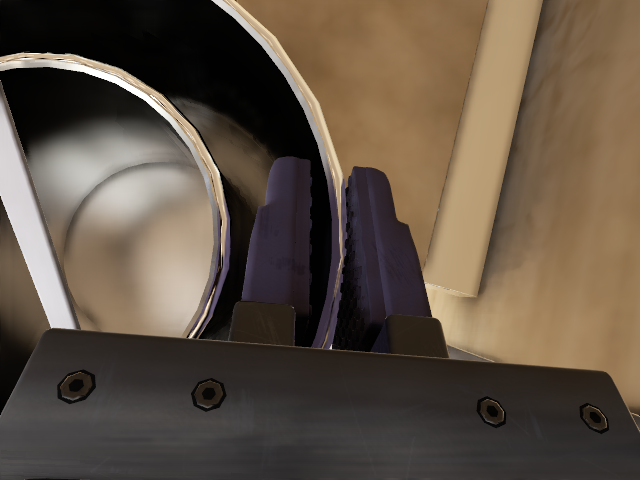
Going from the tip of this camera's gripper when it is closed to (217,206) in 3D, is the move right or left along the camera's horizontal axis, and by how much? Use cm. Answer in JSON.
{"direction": "left", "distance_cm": 2.9}

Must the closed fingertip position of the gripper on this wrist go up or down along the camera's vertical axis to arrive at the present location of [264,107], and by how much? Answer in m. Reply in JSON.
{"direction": "up", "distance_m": 0.040}

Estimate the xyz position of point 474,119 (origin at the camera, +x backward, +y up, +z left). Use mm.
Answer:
(-313, 90, -115)

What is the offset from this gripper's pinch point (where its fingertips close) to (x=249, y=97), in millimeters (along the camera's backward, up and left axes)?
(-31, 46, 27)

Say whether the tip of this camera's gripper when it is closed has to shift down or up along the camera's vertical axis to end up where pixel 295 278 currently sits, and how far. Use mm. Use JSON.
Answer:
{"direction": "down", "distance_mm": 17}

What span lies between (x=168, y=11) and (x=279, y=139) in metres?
0.057

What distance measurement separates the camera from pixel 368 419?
0.062m

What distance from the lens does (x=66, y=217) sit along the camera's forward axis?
8.50 inches

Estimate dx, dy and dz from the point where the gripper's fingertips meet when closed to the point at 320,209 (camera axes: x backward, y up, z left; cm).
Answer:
(-0.3, 0.1, 0.0)

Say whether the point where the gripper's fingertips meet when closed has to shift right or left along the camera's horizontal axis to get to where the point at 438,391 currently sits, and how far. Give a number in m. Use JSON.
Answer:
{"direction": "right", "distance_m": 0.019}

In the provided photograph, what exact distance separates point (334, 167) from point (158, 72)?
112 millimetres

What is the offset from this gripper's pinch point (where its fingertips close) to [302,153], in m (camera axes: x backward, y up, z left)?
(-0.011, 0.020, 0.006)

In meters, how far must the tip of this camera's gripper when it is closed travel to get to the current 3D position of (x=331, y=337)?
0.040

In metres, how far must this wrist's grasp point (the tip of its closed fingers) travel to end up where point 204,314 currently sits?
0.046

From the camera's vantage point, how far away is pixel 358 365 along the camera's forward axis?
0.221 feet

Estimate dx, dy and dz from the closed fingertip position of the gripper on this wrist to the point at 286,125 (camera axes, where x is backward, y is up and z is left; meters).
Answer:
(-0.014, 0.031, 0.012)

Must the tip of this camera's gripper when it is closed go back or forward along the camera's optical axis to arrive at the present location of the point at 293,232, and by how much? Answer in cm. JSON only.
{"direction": "back", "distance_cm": 3.7}

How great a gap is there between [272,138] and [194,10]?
59mm

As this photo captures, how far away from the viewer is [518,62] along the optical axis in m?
0.321

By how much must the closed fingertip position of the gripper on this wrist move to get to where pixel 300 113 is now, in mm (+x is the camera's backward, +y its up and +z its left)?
(9, 28, 6)
